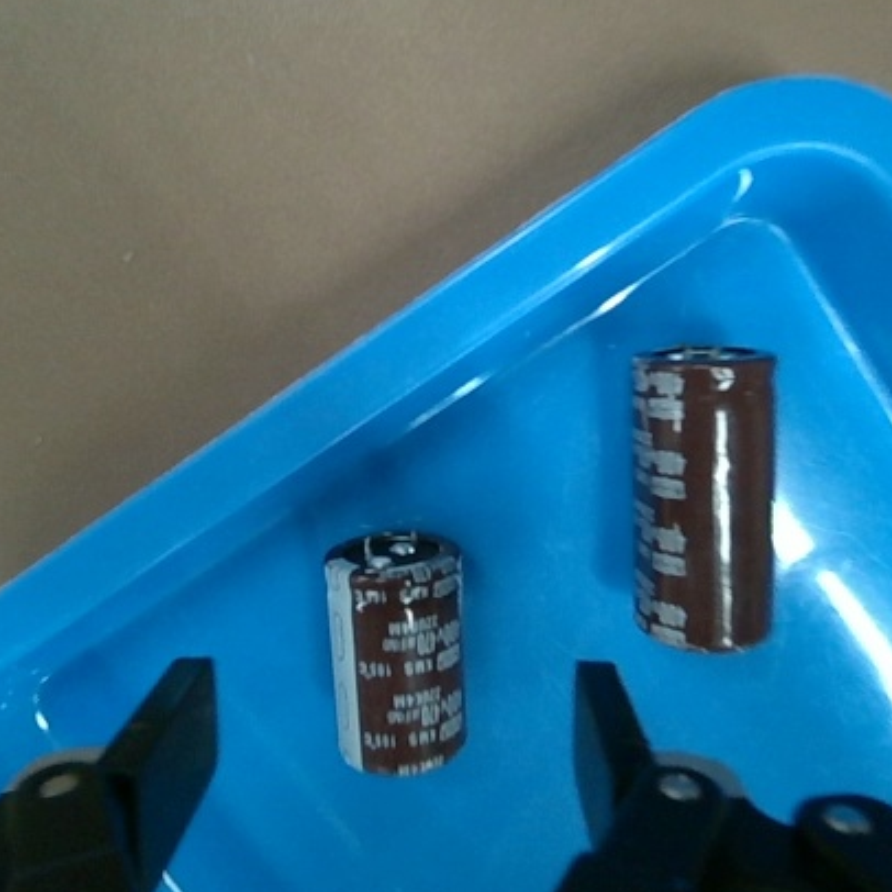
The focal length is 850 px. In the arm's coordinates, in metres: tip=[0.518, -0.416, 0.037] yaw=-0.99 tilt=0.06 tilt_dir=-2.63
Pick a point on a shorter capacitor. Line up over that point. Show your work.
Shorter capacitor: pixel (398, 651)
Where the gripper would land: (397, 691)
Gap right in the image ≈ 0.001 m
Gap up in the image ≈ 0.009 m
Image right, in the arm's axes = (cos(yaw), sin(yaw)) = (cos(-0.99), sin(-0.99)) = (0.549, -0.836)
Image up, in the arm's axes = (-sin(yaw), cos(yaw)) = (0.836, 0.549)
Move = gap right * image right + gap up * image up = 0.001 * (0.549, -0.836) + 0.009 * (0.836, 0.549) = (0.008, 0.004) m
Goal = tip + move = (0.518, -0.416) + (0.008, 0.004) = (0.526, -0.412) m
Length of the move = sqrt(0.008^2 + 0.004^2) = 0.009 m
Lined up before the move (within 0.02 m)? 0.009 < 0.02, so yes
